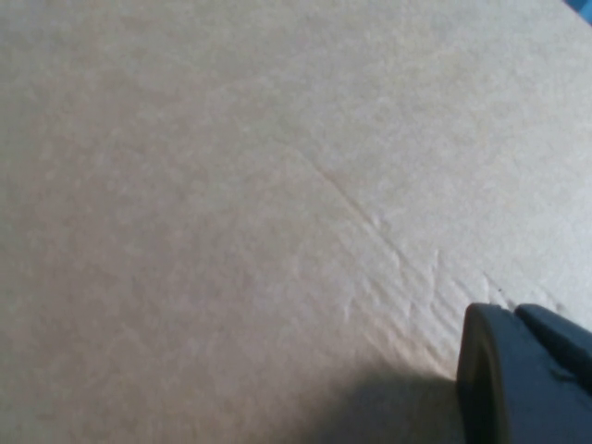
[INFO] pixel (385, 125) depth (from camera): 6 inches
[INFO] pixel (255, 61) distance from lens: 6 inches
[INFO] greater camera distance (pixel (265, 28), pixel (257, 254)): Pixel (265, 28)
[INFO] pixel (549, 229) to pixel (460, 338) depth separation: 1 inch
[INFO] camera depth of pixel (233, 111): 6 inches
[INFO] pixel (257, 254) to pixel (460, 338) straight line: 2 inches
